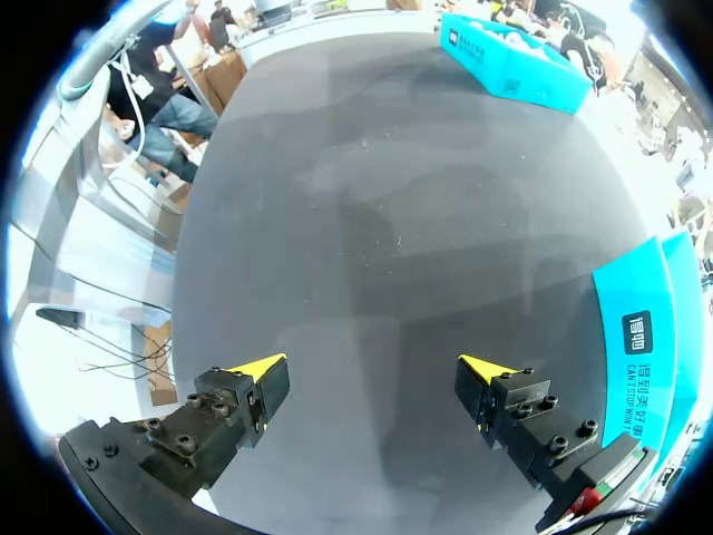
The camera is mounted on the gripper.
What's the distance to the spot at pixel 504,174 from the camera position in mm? 290 mm
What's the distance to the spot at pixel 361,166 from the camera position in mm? 306 mm
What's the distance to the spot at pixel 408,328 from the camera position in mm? 242 mm
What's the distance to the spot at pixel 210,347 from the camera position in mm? 249 mm
